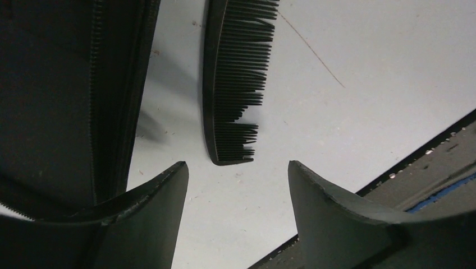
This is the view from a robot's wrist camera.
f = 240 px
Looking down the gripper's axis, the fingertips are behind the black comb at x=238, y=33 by thirty-nine millimetres.
